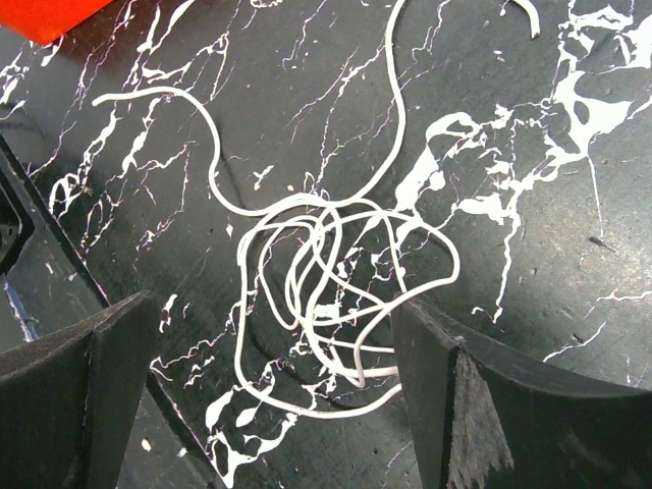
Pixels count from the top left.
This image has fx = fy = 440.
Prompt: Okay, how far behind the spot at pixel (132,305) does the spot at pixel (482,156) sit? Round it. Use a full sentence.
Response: With the spot at pixel (132,305) set to zero depth, the spot at pixel (482,156) sits at 7 cm.

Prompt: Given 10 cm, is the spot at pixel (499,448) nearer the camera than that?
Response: yes

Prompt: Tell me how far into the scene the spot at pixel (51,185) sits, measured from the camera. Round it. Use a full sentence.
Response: The range from the camera to the spot at pixel (51,185) is 32 cm.

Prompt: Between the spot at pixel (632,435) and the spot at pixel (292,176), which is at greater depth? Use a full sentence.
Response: As for the spot at pixel (632,435) and the spot at pixel (292,176), the farther away is the spot at pixel (292,176).

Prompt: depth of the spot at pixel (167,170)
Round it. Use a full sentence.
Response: Measured from the camera, the spot at pixel (167,170) is 27 cm away.

